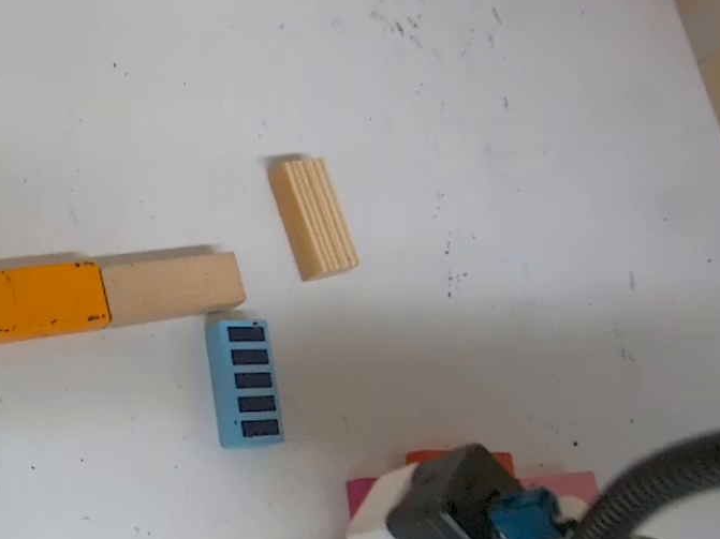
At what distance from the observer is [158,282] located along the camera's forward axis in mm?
326

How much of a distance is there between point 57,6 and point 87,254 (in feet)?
0.420

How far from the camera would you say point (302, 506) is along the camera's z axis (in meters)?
0.352

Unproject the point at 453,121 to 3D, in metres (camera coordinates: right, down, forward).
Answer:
(0.049, -0.085, 0.522)

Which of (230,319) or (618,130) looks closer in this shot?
(230,319)

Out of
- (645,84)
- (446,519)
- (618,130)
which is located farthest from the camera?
(645,84)

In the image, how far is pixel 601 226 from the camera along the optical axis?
580 millimetres

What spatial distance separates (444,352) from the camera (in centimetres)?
44.8

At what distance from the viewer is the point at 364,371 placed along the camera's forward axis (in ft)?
1.331

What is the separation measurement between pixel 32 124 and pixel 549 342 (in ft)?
1.103

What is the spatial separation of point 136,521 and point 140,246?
0.408ft

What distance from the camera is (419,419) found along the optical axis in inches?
16.50

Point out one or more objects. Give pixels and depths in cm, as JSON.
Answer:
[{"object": "ribbed wooden block", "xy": [313, 218], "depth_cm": 39.9}, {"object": "light wooden block", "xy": [169, 287], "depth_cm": 32.9}]

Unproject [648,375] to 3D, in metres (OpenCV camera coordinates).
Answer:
(0.172, 0.069, 0.557)

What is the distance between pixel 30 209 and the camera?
0.310m

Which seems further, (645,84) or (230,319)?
(645,84)

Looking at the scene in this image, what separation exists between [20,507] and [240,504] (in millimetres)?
106

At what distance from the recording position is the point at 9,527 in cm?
25.7
